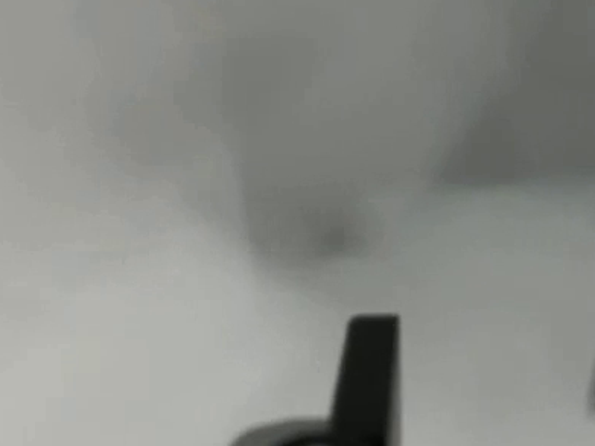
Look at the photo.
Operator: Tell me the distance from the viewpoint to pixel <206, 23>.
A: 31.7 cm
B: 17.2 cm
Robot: B
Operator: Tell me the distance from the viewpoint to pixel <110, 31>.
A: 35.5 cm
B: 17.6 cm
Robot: B
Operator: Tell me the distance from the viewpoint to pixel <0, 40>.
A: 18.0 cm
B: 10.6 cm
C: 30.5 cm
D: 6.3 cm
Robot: A
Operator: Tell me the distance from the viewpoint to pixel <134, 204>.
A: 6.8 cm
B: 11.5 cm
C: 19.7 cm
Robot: C
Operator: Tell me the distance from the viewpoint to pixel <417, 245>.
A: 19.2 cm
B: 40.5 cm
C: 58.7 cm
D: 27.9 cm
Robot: A
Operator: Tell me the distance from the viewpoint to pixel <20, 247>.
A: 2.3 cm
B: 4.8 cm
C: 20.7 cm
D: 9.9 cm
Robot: C
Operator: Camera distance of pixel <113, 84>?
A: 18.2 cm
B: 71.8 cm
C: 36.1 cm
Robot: A
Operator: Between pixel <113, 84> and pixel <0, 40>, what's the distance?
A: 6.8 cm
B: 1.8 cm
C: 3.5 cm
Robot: B
